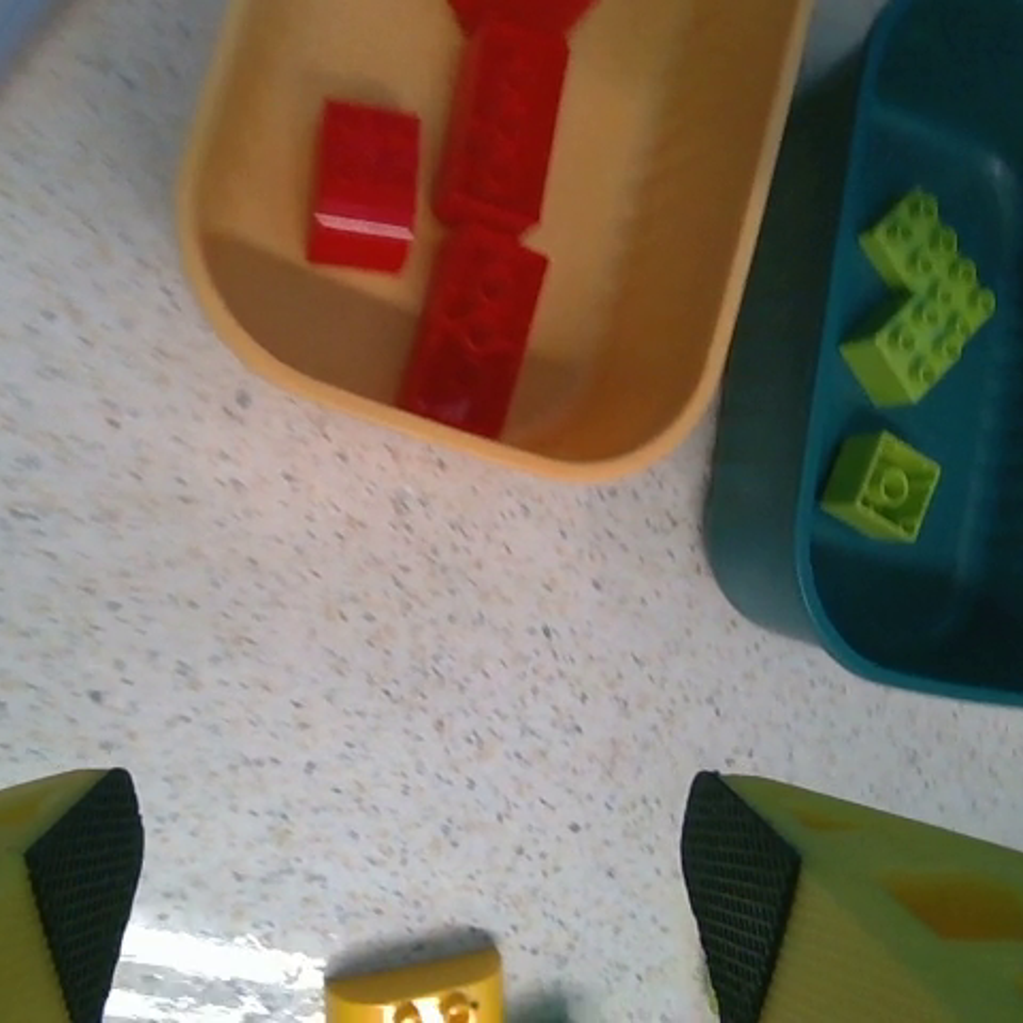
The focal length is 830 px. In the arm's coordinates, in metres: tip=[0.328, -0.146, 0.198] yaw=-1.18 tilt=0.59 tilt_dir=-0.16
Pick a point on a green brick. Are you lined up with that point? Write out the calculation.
Green brick: pixel (881, 484)
Where the gripper would land: (225, 625)
Offset right in the picture ≈ 0.245 m
Offset up in the picture ≈ 0.049 m
Picture right, in the arm's axes = (cos(yaw), sin(yaw)) = (cos(-1.18), sin(-1.18)) = (0.381, -0.925)
Picture up, in the arm's axes = (-sin(yaw), cos(yaw)) = (0.925, 0.381)
Move = offset right × picture right + offset up × picture up = 0.245 × (0.381, -0.925) + 0.049 × (0.925, 0.381) = (0.139, -0.208) m
Target = tip + move = (0.328, -0.146) + (0.139, -0.208) = (0.467, -0.354) m
Distance to move = √(0.139² + (-0.208)²) = 0.250 m
Lined up (within 0.02 m)? 0.250 ≥ 0.02, so no
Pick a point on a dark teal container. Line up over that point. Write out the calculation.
Dark teal container: pixel (957, 105)
Where the gripper would land: (225, 625)
Offset right in the picture ≈ 0.281 m
Offset up in the picture ≈ 0.201 m
Picture right, in the arm's axes = (cos(yaw), sin(yaw)) = (cos(-1.18), sin(-1.18)) = (0.381, -0.925)
Picture up, in the arm's axes = (-sin(yaw), cos(yaw)) = (0.925, 0.381)
Move = offset right × picture right + offset up × picture up = 0.281 × (0.381, -0.925) + 0.201 × (0.925, 0.381) = (0.293, -0.183) m
Target = tip + move = (0.328, -0.146) + (0.293, -0.183) = (0.621, -0.329) m
Distance to move = √(0.293² + (-0.183)²) = 0.345 m
Lined up already (within 0.02 m)? 0.345 ≥ 0.02, so no
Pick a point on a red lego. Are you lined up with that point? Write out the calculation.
Red lego: pixel (365, 203)
Where the gripper would land: (225, 625)
Offset right in the picture ≈ 0.039 m
Offset up in the picture ≈ 0.133 m
Picture right, in the arm's axes = (cos(yaw), sin(yaw)) = (cos(-1.18), sin(-1.18)) = (0.381, -0.925)
Picture up, in the arm's axes = (-sin(yaw), cos(yaw)) = (0.925, 0.381)
Move = offset right × picture right + offset up × picture up = 0.039 × (0.381, -0.925) + 0.133 × (0.925, 0.381) = (0.138, 0.015) m
Target = tip + move = (0.328, -0.146) + (0.138, 0.015) = (0.466, -0.131) m
Distance to move = √(0.138² + 0.015²) = 0.139 m
Lined up (within 0.02 m)? 0.139 ≥ 0.02, so no
